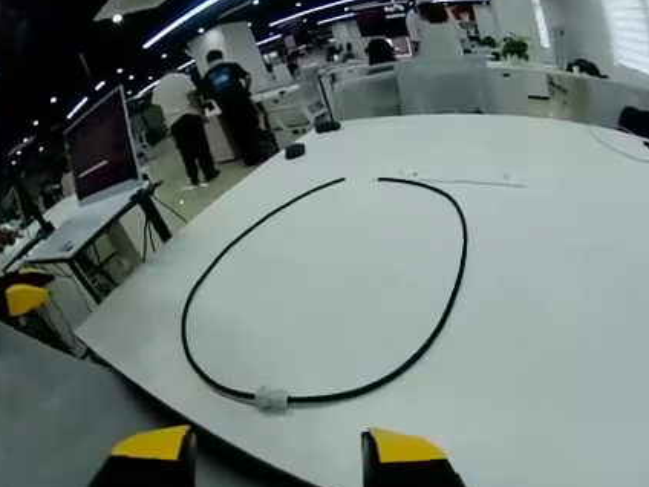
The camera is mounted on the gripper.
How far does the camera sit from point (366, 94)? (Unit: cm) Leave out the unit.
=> 132.6
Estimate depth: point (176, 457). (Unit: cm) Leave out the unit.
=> 7.1
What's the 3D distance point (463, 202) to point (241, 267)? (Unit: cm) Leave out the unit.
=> 38.9
